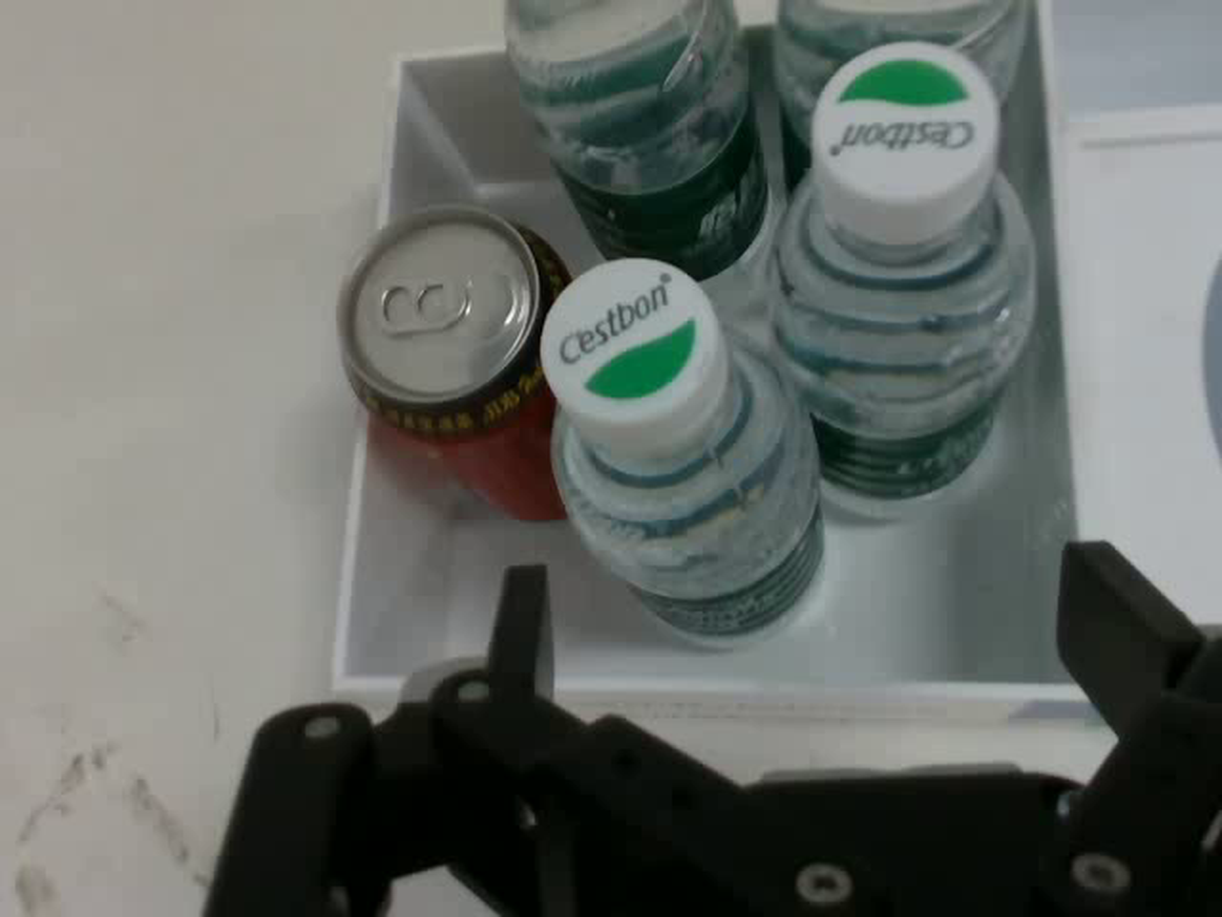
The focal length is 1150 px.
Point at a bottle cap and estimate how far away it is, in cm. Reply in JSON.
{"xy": [905, 128], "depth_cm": 20.1}
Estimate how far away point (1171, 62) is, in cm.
39.3
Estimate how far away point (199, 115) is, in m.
0.471
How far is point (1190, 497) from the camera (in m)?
0.337
